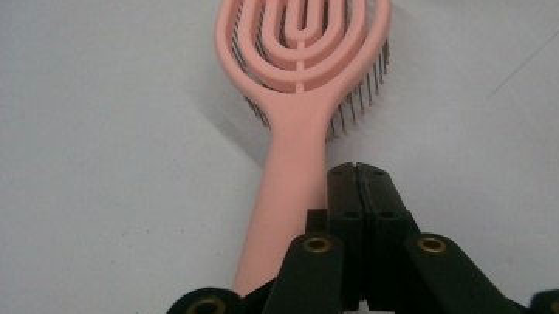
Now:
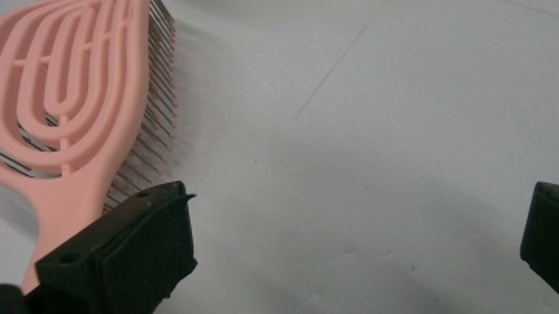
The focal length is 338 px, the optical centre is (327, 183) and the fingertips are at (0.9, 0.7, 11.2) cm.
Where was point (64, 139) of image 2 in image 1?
[300, 62]
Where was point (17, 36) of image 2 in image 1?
out of view
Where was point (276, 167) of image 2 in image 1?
[467, 137]
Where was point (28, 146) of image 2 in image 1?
[267, 61]
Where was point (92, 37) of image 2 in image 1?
out of view
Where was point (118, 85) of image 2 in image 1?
[362, 23]
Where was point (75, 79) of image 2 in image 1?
[315, 12]
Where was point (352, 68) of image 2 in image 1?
[547, 64]
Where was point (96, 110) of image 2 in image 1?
[336, 42]
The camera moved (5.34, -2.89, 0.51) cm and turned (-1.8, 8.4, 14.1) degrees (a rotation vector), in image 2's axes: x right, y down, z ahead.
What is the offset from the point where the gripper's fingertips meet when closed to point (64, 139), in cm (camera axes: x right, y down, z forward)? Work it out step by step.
In image 1: (300, 62)
Lens distortion: small
Corrected for the turn = (300, 62) rotated by (1.8, -8.4, -14.1) degrees = (217, 63)
Shift in x = 217 − 64 = 153 px
Pixels from centre = 217 − 327 = -110 px
Depth = (focal length × move right − pixels from centre × move ahead) / shift = (338 × 5.34 − (-110) × 0.51) / 153 = (1804.92 − (-56.1)) / 153 = 1861.02 / 153 = 12.2 cm
Right of the camera = (x − centre x) × depth / focal length = (64 − 327) × 12.2 / 338 = -9.5 cm
Down from the camera = (y − centre y) × depth / focal length = (139 − 183) × 12.2 / 338 = -1.6 cm
Offset = (right, down, depth) − fingertips = (-9.5, -1.6, 12.2) − (0.9, 0.7, 11.2) = (-10.4, -2.3, 1.0) cm
Between the fingers? no
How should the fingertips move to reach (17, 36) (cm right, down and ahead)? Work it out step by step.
In image 1: out of view, so can't triangulate
Depth ≈ 13.9 cm
Right of the camera = (x − centre x) × depth / focal length = (17 − 327) × 13.9 / 338 = -12.7 cm
Down from the camera = (y − centre y) × depth / focal length = (36 − 183) × 13.9 / 338 = -6.0 cm
Offset = (right, down, depth) − fingertips = (-12.7, -6.0, 13.9) − (0.9, 0.7, 11.2) = (-13.6, -6.7, 2.7) cm
Between the fingers? no
